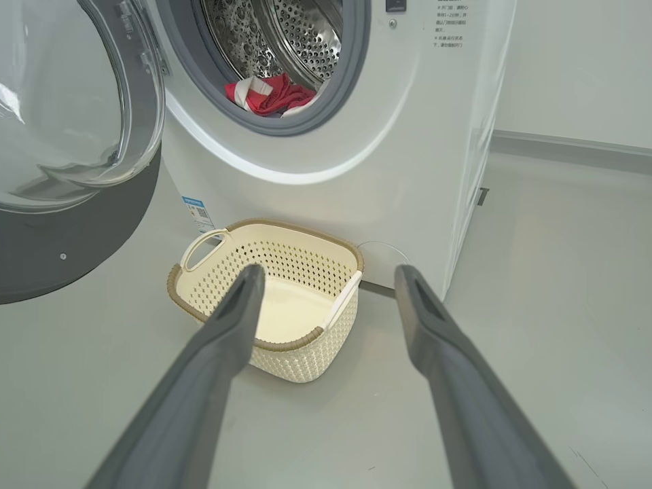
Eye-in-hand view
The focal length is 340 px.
| depth order point (402,447) vs the blue label @ (197,206) - farther | blue label @ (197,206) |
| point (329,391) distance from lens (centimetres) | 50.9 |
| measured distance point (367,37) to the blue label @ (197,206) (centimetres) | 48.5 |
| nearer to lens (point (534,387) / point (553,112)) | point (534,387) |
| point (614,108) distance to camera (centimetres) | 81.3 |
| point (367,85) depth (centimetres) | 43.4 |
